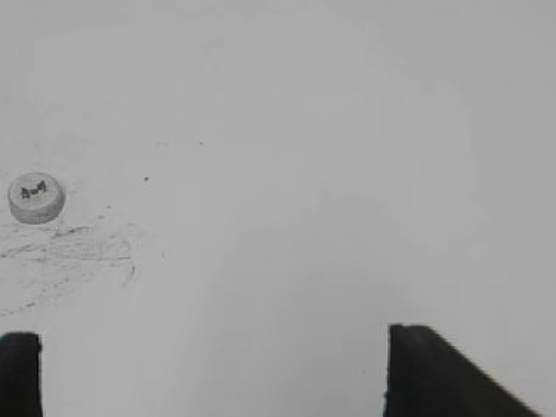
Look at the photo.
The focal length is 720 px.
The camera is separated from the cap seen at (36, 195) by 16 in.
